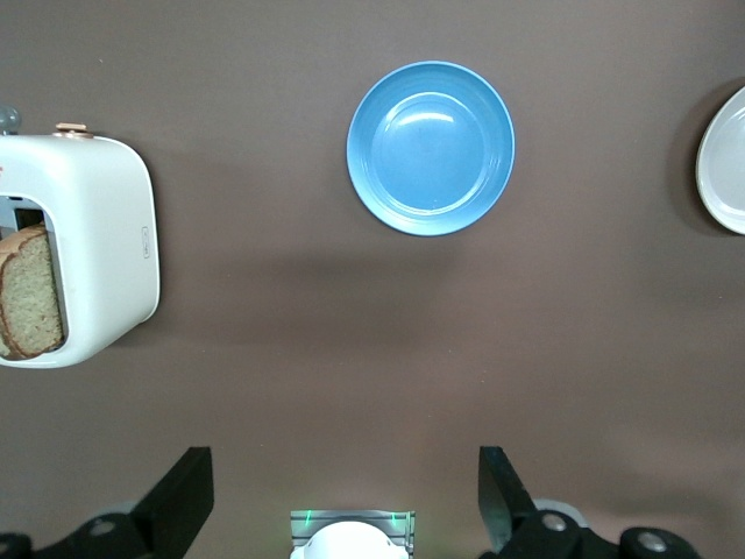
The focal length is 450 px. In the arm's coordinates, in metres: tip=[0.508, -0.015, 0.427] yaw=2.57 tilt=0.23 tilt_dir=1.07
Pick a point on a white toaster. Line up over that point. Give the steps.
White toaster: pixel (73, 179)
Where the gripper would land: (362, 227)
Offset right in the picture ≈ -0.262 m
Offset up in the picture ≈ 0.079 m
Picture right, in the arm's axes = (cos(yaw), sin(yaw)) = (cos(2.57), sin(2.57)) = (-0.841, 0.541)
Picture up, in the arm's axes = (-sin(yaw), cos(yaw)) = (-0.541, -0.841)
Move = offset right × picture right + offset up × picture up = -0.262 × (-0.841, 0.541) + 0.079 × (-0.541, -0.841) = (0.178, -0.208) m
New position = tip + move = (0.508, -0.015) + (0.178, -0.208) = (0.686, -0.223) m
Distance to move = √(0.178² + (-0.208)²) = 0.274 m
Lined up to begin with (within 0.02 m)? 0.274 ≥ 0.02, so no
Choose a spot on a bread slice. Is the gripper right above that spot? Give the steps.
Bread slice: pixel (29, 305)
Where the gripper would land: (362, 227)
Offset right in the picture ≈ -0.291 m
Offset up in the picture ≈ -0.024 m
Picture right, in the arm's axes = (cos(yaw), sin(yaw)) = (cos(2.57), sin(2.57)) = (-0.841, 0.541)
Picture up, in the arm's axes = (-sin(yaw), cos(yaw)) = (-0.541, -0.841)
Move = offset right × picture right + offset up × picture up = -0.291 × (-0.841, 0.541) + (-0.024) × (-0.541, -0.841) = (0.258, -0.137) m
New position = tip + move = (0.508, -0.015) + (0.258, -0.137) = (0.766, -0.152) m
Distance to move = √(0.258² + (-0.137)²) = 0.292 m
Lined up (within 0.02 m)? 0.292 ≥ 0.02, so no
